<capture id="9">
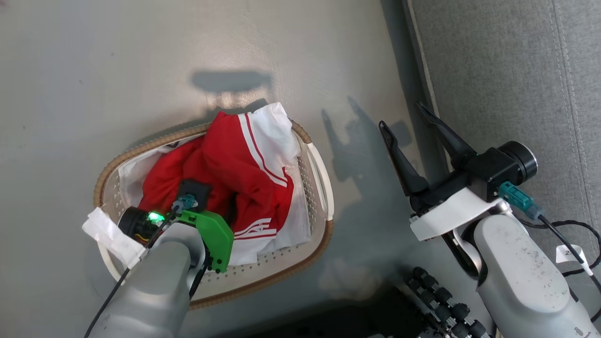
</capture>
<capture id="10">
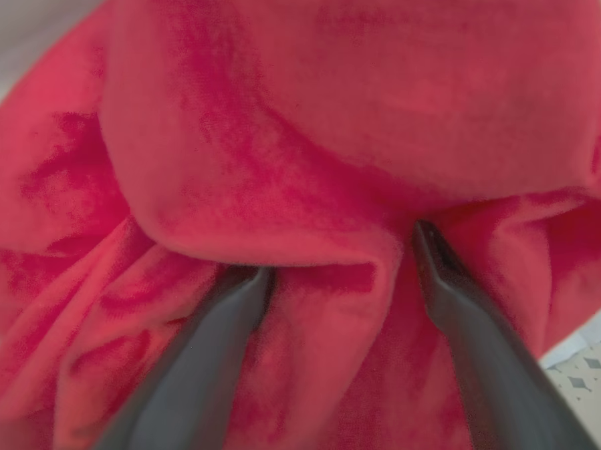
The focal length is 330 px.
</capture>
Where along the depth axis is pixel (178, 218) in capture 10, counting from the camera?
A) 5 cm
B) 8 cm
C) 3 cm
B)

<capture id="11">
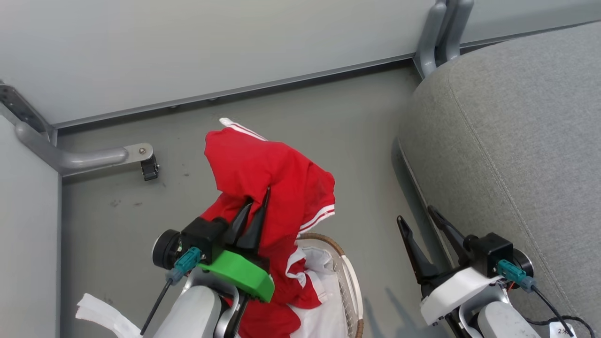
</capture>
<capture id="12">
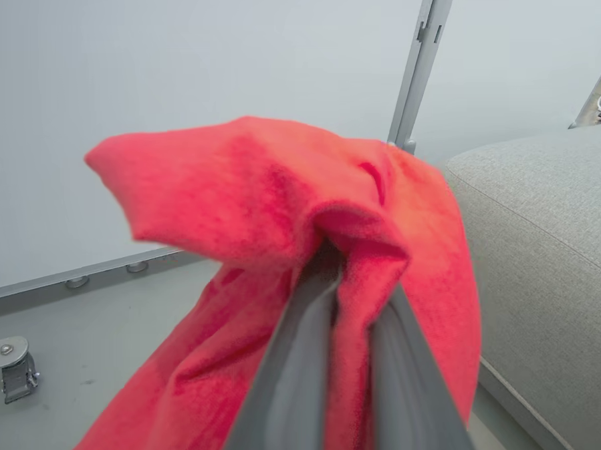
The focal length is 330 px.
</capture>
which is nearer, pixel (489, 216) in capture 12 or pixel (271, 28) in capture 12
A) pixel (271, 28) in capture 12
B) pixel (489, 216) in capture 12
B)

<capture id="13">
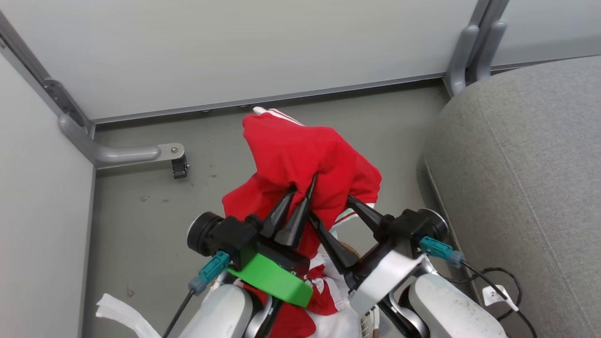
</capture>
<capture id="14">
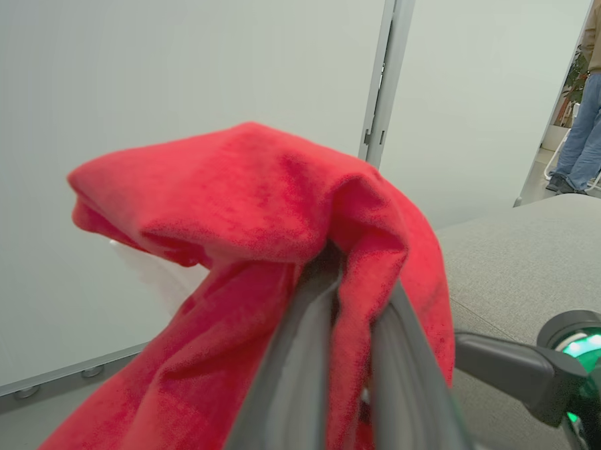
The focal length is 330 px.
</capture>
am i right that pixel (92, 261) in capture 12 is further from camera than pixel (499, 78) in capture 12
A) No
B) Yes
A)

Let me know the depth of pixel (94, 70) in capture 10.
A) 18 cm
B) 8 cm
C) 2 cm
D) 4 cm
B)

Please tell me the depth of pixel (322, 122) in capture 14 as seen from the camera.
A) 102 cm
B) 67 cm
B)

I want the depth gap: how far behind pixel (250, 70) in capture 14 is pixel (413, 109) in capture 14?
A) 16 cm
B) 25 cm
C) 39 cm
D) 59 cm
B)

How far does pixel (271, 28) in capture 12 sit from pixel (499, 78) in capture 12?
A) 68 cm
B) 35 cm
A)

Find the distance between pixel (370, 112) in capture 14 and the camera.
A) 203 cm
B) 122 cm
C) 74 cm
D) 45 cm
C)

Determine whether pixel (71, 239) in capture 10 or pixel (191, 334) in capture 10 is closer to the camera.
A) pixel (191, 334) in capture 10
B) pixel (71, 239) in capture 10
A)

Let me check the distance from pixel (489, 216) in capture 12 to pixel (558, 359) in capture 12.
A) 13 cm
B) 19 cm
B)

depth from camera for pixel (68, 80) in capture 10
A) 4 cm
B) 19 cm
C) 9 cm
C)

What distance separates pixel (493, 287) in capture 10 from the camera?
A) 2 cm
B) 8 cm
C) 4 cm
B)

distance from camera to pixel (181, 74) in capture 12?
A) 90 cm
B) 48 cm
B)

